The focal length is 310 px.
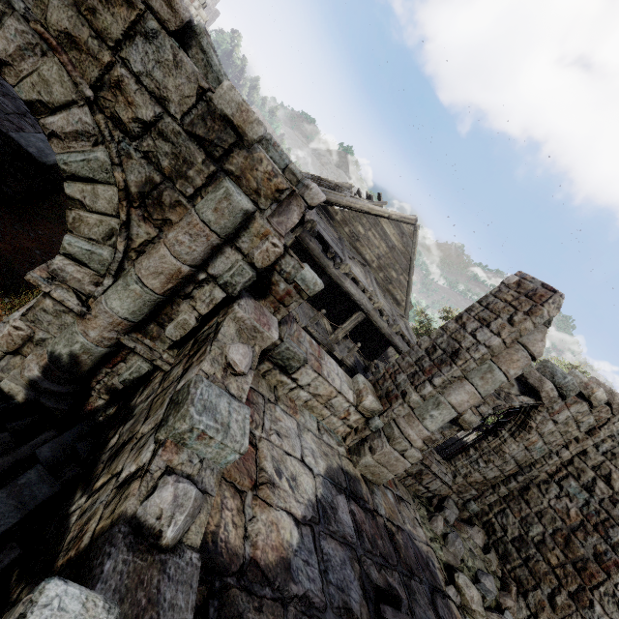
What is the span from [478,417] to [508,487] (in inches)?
131

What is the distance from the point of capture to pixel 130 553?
2125 millimetres

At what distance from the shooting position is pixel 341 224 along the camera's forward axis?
1348 cm

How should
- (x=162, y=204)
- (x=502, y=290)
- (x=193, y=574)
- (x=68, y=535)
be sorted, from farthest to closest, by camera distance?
(x=502, y=290)
(x=162, y=204)
(x=68, y=535)
(x=193, y=574)

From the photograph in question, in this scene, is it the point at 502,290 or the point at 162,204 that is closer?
the point at 162,204

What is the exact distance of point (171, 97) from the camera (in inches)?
118

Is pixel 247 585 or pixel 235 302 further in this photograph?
pixel 235 302

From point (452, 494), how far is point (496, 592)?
226 centimetres

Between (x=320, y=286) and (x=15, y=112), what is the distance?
8.02 meters

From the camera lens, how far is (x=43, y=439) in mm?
3719

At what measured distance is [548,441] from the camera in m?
8.62

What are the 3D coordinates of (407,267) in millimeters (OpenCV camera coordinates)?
(4812, -2062, 15172)

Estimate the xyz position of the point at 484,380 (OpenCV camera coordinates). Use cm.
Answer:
(358, 146, 634)

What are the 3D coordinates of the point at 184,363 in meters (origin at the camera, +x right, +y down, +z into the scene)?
(-1.58, 0.68, 3.90)

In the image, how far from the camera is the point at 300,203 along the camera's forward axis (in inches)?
163

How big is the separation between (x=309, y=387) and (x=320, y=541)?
265 centimetres

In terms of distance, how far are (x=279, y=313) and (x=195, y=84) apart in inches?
126

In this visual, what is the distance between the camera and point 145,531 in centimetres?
228

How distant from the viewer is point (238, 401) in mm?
3438

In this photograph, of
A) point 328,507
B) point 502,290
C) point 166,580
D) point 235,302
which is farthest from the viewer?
point 502,290

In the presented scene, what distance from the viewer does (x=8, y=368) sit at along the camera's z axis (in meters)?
3.88

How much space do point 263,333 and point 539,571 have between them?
31.2 ft

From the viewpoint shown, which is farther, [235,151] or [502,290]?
[502,290]
